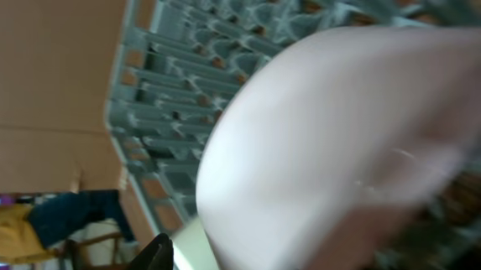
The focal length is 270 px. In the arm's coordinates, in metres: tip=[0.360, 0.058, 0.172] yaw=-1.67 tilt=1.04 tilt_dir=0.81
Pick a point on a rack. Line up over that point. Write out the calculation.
Rack: at (170, 100)
Where the gripper would land: (394, 215)
Error right in the image ≈ -0.307 m
Error up in the image ≈ 0.150 m
Image right, in the arm's axes = (cos(yaw), sin(yaw)) = (cos(-1.67), sin(-1.67)) = (-0.099, -0.995)
Image up, in the arm's axes = (-sin(yaw), cos(yaw)) = (0.995, -0.099)
Move = error right · image right + error up · image up = -0.307 · (-0.099, -0.995) + 0.150 · (0.995, -0.099) = (0.180, 0.291) m
Target = tip + move = (0.360, 0.058) + (0.180, 0.291) = (0.540, 0.349) m
Length of the move = √(0.180² + 0.291²) = 0.342 m
Lined up before the move (within 0.02 m)? 0.342 ≥ 0.02, so no
